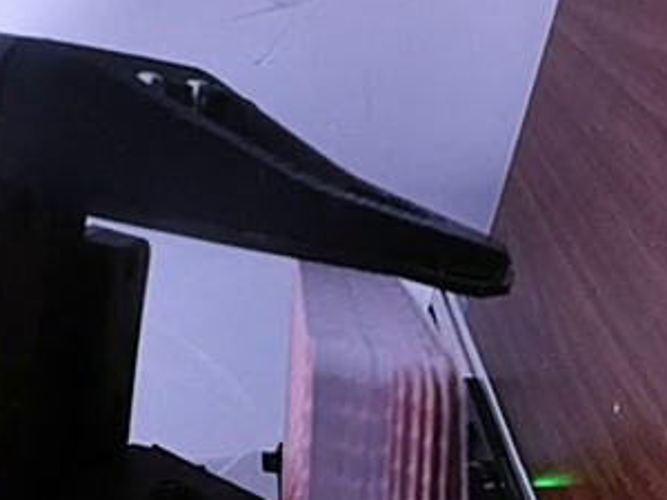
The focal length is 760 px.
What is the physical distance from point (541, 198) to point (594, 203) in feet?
0.221

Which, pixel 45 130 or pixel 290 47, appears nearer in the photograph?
pixel 45 130

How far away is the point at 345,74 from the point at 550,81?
0.143m

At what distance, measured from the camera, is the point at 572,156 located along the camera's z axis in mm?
405

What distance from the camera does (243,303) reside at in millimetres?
621

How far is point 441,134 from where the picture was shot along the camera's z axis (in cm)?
53.6

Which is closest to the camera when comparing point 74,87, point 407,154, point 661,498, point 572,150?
point 74,87

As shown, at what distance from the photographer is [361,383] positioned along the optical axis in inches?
2.84

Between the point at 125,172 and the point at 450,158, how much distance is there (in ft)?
1.522

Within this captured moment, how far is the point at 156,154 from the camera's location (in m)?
0.103

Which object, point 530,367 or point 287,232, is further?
point 530,367

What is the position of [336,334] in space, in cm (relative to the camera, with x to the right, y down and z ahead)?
(0.0, 0.9, 7.8)

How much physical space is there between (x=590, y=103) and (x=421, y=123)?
16.3 centimetres

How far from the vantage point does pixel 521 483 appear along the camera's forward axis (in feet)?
1.442

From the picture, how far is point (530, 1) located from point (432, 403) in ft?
1.485

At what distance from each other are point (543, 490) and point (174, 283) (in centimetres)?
33.7

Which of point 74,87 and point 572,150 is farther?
point 572,150

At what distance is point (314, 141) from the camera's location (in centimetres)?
54.1

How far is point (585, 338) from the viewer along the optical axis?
1.236 feet

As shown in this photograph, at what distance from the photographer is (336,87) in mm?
517

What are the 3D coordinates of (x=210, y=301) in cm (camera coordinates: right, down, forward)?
(-10.2, 4.2, 61.9)

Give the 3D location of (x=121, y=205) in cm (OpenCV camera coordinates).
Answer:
(-3.0, -0.6, 10.3)

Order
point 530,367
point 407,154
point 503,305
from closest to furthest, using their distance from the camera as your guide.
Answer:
point 530,367 → point 503,305 → point 407,154
